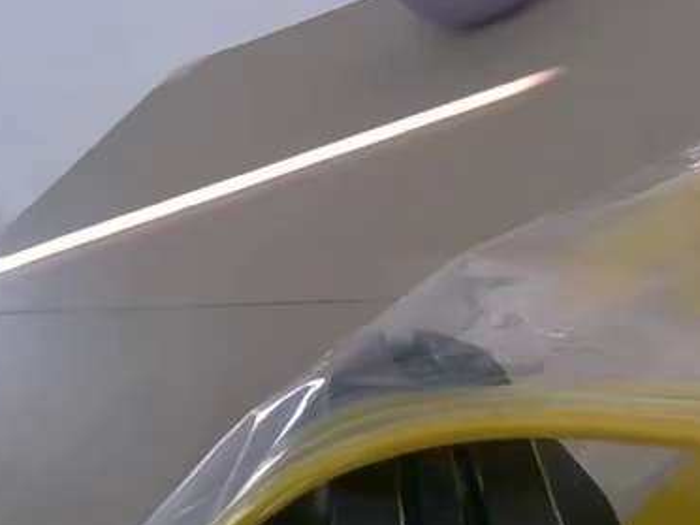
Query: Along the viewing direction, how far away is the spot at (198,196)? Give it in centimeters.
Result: about 50.5 centimeters
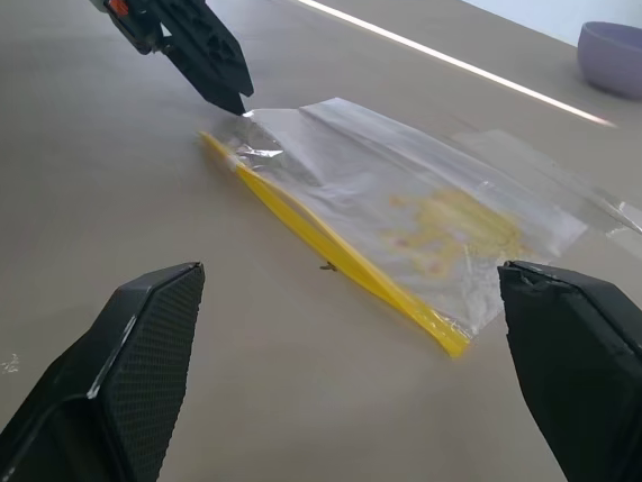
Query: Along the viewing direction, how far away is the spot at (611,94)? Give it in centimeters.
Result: about 51.8 centimeters
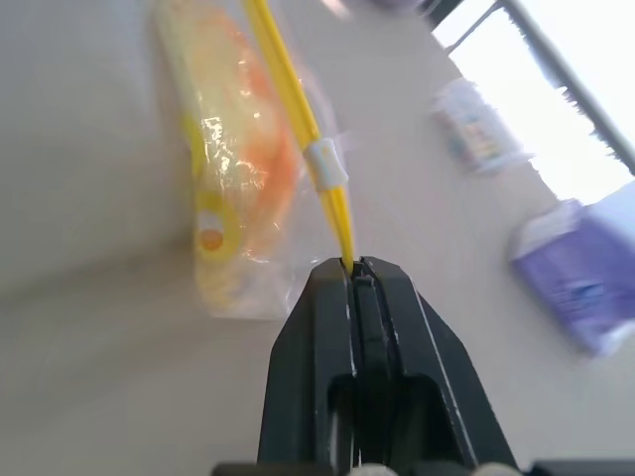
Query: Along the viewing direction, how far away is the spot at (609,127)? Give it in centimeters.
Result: about 67.2 centimeters
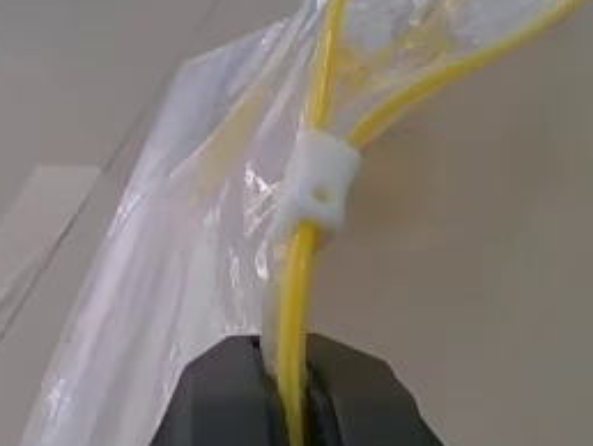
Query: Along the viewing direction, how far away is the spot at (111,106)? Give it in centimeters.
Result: about 30.6 centimeters
